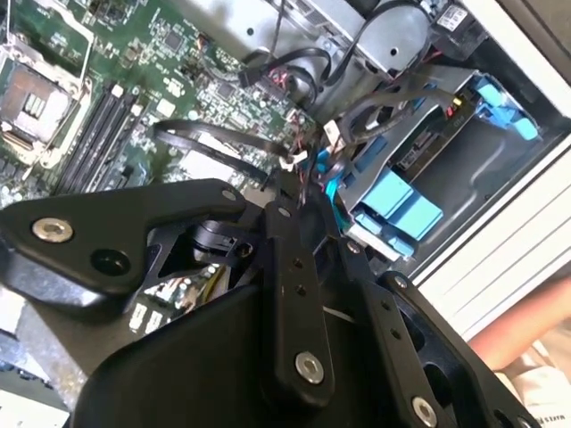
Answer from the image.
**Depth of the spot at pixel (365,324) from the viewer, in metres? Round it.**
0.08

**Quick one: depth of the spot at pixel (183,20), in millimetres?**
296

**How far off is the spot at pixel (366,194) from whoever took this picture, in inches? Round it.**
9

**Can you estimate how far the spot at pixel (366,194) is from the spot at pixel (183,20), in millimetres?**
215

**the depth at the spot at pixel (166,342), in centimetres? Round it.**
6

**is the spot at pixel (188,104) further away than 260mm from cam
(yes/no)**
yes

